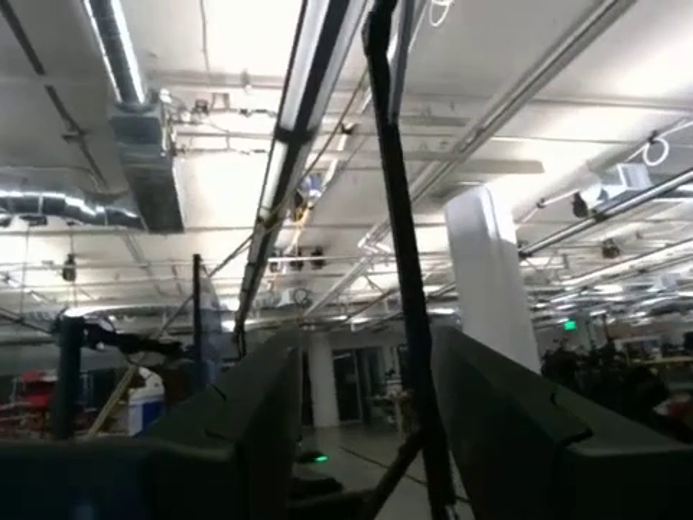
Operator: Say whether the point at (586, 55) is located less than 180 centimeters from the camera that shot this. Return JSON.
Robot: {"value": false}
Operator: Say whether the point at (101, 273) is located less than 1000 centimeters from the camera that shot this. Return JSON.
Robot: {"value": true}
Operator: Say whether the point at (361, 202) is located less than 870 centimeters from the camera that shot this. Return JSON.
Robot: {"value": true}
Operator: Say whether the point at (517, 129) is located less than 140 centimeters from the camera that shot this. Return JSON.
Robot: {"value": false}
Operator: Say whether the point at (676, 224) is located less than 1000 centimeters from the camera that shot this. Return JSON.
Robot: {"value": true}
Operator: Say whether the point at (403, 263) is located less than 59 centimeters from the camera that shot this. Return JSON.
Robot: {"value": false}
